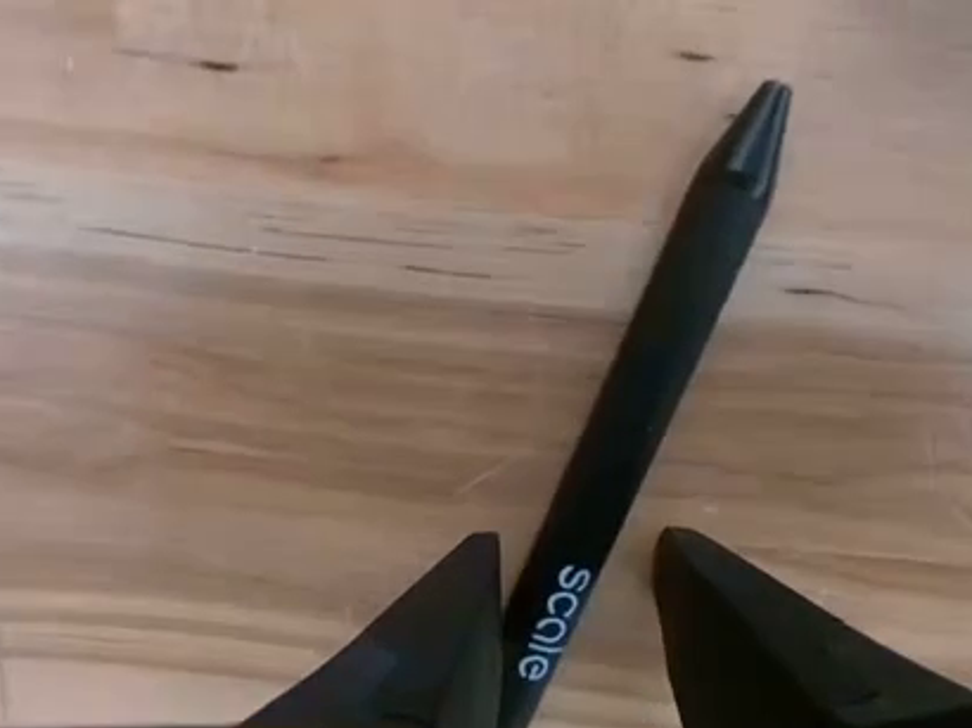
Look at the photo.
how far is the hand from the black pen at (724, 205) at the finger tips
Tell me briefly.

The gap between the jaw tips and the black pen at (724, 205) is about 5.1 centimetres.

